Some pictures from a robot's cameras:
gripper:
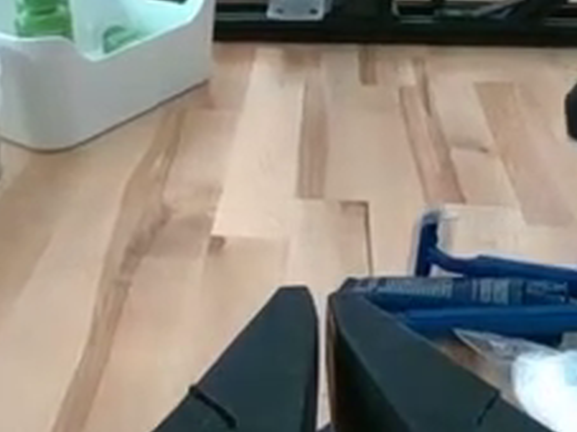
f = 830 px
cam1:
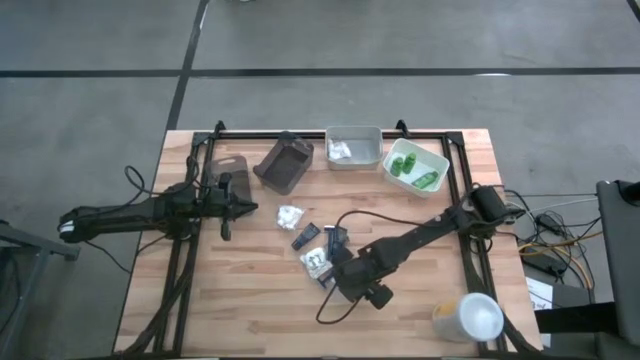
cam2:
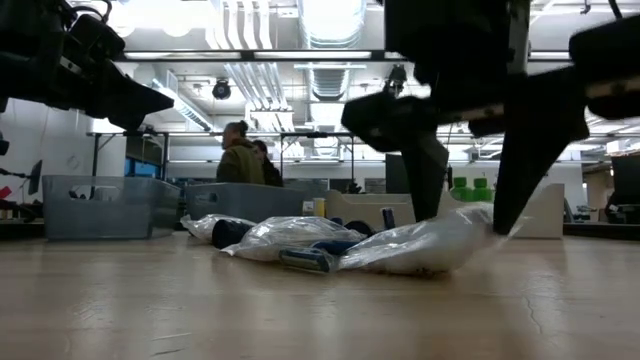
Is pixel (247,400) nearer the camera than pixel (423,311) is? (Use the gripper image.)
Yes.
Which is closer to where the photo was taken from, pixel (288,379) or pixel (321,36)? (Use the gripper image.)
Pixel (288,379).
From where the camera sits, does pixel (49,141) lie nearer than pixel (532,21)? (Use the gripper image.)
Yes.
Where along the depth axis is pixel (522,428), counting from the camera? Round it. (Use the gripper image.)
Approximately 7 centimeters.
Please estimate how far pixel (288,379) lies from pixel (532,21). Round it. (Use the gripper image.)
Approximately 69 centimeters.
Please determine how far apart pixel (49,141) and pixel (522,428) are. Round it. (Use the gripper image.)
Approximately 50 centimeters.
